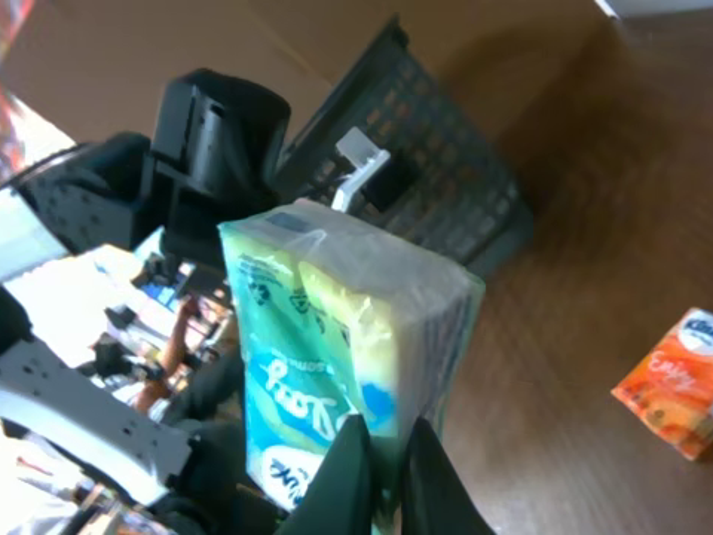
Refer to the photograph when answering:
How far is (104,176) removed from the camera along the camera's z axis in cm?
31.0

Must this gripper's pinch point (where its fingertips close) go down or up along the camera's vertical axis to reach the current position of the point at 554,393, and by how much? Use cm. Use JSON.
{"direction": "down", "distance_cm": 6.7}

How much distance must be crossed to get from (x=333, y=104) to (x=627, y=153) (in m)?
0.320

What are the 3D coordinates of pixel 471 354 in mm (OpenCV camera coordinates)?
(124, 93, 512)

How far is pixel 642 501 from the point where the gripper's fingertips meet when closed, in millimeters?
257

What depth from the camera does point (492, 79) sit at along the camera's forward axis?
88.2 cm

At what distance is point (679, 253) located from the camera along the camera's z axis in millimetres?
357

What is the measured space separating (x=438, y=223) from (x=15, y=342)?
0.443m

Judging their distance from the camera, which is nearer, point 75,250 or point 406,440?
point 406,440

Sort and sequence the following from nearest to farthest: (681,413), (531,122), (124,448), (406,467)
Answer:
(406,467) → (681,413) → (124,448) → (531,122)

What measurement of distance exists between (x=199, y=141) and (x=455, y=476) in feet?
0.860

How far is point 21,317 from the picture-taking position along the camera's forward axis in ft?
1.571

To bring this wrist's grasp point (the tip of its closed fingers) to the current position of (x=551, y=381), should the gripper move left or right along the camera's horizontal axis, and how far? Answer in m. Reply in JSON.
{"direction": "right", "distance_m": 0.156}

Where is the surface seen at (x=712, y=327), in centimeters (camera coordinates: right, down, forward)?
(20.7, 3.5, 26.6)

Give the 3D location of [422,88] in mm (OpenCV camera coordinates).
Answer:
(71, -191, 509)

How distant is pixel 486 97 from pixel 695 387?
748 mm

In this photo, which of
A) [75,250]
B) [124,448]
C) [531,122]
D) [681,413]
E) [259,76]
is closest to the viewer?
[681,413]

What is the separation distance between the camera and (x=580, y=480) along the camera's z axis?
1.019 ft

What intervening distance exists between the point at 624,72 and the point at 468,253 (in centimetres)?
33.7

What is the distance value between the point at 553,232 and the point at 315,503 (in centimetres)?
52.3

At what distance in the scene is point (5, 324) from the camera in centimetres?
46.2

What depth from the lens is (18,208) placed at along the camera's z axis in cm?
32.4

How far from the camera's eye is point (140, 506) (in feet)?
1.648

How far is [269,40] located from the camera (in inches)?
34.09

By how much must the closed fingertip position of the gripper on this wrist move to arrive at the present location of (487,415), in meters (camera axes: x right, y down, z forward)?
(0.114, 0.099, 0.335)

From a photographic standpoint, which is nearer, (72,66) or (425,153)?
(425,153)
